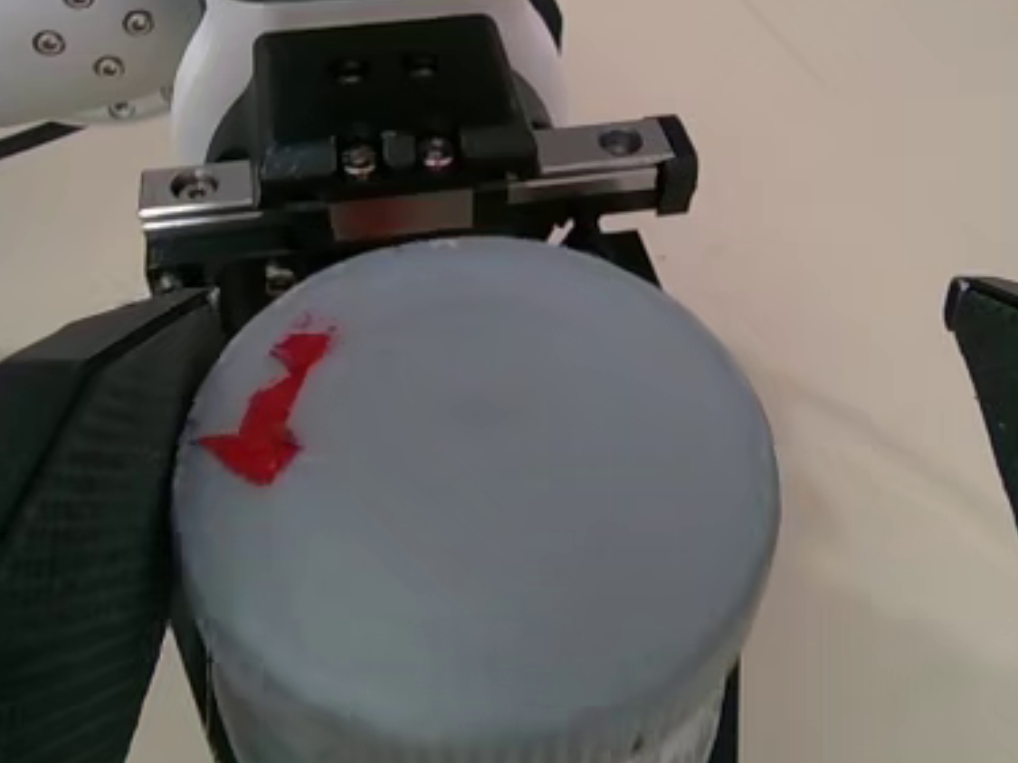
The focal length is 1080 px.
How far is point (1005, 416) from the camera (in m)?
0.093
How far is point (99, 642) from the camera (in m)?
0.071
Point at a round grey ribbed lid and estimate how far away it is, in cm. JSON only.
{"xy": [498, 574], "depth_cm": 7.8}
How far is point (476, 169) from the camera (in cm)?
13.7
